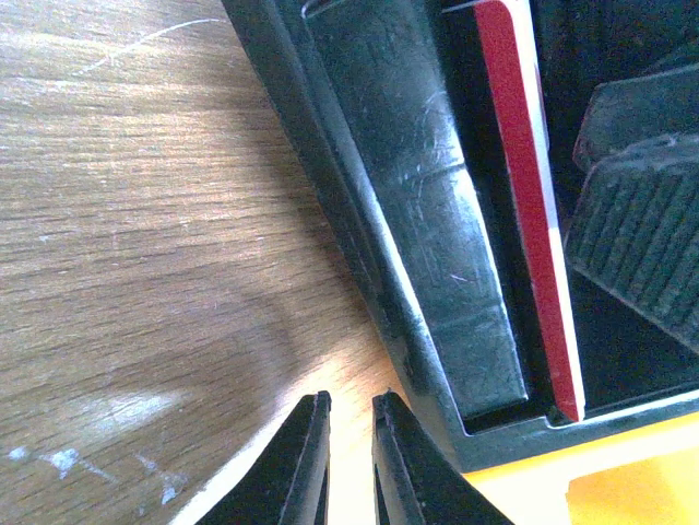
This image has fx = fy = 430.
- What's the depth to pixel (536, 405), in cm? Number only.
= 9.3
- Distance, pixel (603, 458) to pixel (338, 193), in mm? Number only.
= 91
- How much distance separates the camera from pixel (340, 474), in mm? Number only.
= 118
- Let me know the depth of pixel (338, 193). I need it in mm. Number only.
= 68
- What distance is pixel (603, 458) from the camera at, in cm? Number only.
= 10.1
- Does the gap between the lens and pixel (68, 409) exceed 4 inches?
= no
